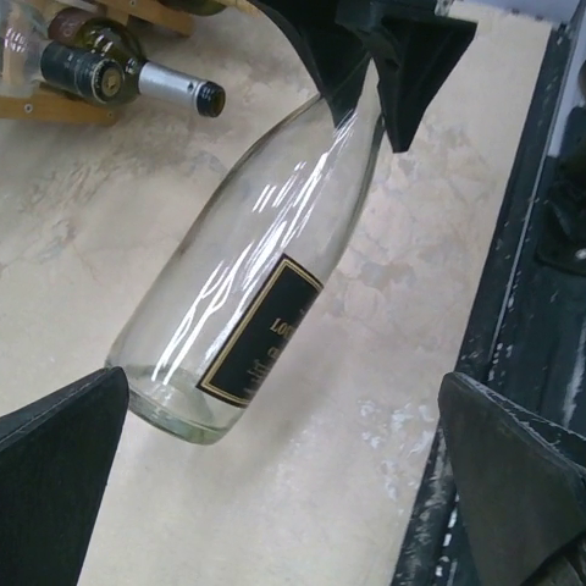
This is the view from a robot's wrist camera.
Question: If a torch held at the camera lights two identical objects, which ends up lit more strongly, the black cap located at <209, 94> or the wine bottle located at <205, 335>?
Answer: The wine bottle

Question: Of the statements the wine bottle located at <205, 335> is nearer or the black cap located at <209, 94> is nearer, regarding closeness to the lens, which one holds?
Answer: The wine bottle is nearer

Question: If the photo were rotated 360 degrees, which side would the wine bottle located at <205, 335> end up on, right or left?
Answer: Left

